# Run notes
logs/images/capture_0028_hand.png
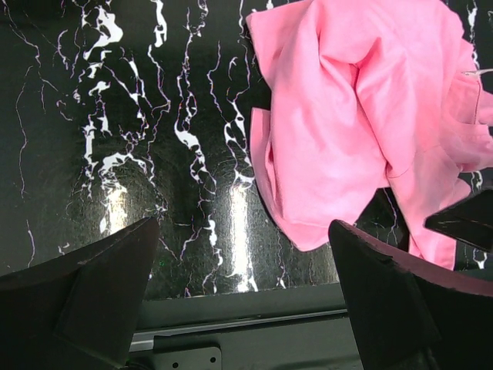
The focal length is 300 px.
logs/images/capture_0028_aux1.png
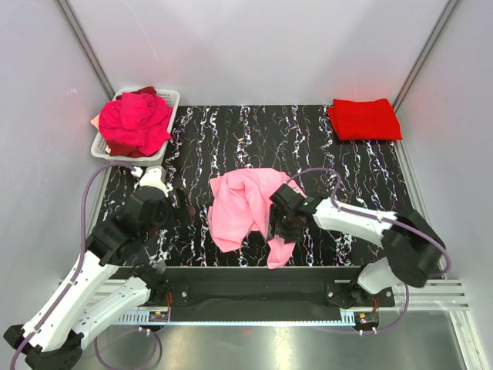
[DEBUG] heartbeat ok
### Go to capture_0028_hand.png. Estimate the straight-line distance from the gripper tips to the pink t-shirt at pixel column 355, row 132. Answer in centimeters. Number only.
25.2

